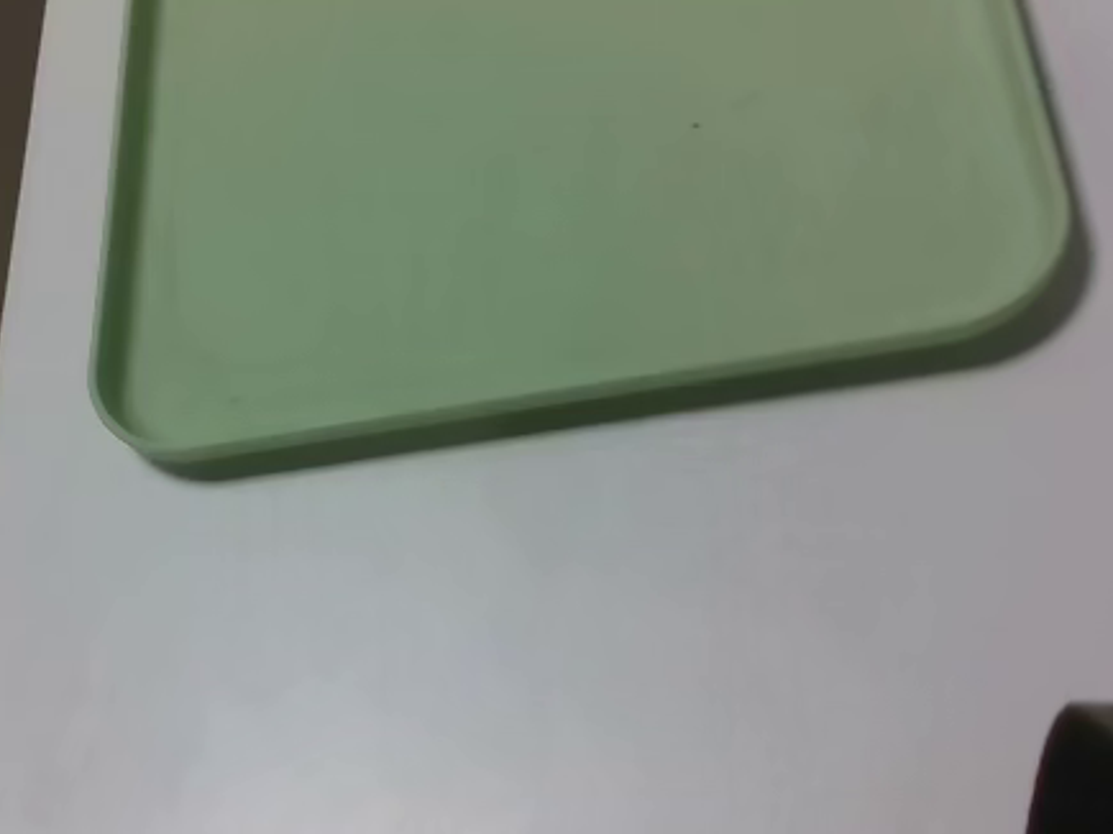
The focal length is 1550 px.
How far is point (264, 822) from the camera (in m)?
0.363
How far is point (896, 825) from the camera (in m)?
0.321
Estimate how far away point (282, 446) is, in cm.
40.2
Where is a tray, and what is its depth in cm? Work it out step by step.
Location: (559, 98)
Edge pixels: (116, 159), (1063, 159)
Size in pixels = 1063 - 116 = 947 px
Real size: about 25.7 cm
Depth = focal length * real size / size in pixels = 1550 * 25.7 / 947 = 42.1 cm
